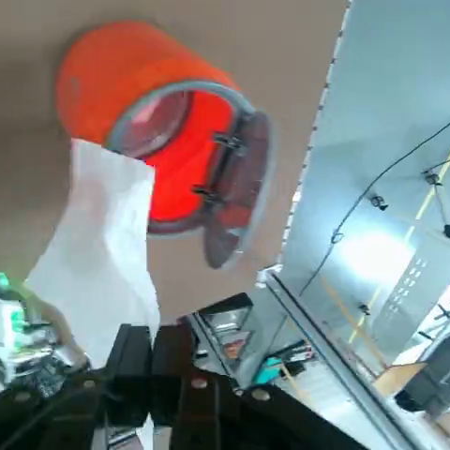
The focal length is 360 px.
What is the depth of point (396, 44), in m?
1.572
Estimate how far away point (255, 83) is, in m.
0.550
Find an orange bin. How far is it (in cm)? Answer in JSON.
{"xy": [135, 94], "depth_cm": 29.3}
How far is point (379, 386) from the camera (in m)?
2.291
